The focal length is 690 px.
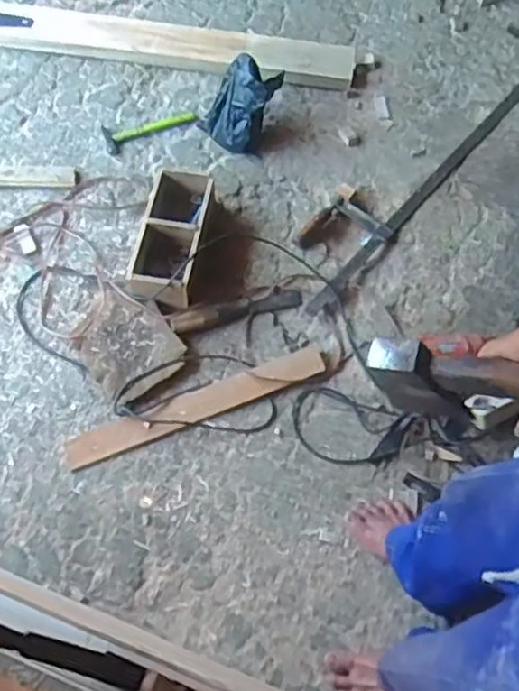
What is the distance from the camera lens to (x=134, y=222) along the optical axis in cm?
152.5

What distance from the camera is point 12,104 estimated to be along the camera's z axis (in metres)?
1.652

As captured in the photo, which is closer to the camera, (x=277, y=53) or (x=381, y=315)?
(x=381, y=315)

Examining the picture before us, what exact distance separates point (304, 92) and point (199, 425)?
908 millimetres

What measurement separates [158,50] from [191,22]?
20.4cm

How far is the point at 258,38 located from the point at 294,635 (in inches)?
54.26

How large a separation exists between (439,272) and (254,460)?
0.576 meters

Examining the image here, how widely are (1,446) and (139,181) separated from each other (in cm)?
65.8

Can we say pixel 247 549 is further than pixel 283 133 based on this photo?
No

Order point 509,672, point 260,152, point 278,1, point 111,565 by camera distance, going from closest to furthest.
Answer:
1. point 509,672
2. point 111,565
3. point 260,152
4. point 278,1

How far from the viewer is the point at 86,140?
1615 mm

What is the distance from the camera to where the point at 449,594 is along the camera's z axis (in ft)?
3.414

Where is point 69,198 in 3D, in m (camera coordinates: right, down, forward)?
(-0.435, -0.336, 1.541)

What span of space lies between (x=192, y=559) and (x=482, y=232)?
938mm

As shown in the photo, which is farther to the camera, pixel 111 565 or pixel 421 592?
pixel 111 565

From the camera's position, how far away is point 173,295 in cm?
141.3

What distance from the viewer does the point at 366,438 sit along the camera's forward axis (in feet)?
4.444

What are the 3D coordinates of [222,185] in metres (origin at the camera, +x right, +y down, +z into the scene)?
(-0.087, -0.378, 1.589)

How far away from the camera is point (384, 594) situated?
1241 millimetres

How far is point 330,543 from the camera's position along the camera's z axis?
127.9 centimetres

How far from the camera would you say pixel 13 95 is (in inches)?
65.57

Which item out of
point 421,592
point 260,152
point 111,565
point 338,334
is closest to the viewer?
point 421,592

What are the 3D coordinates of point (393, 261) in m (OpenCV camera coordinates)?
(0.297, -0.188, 1.511)
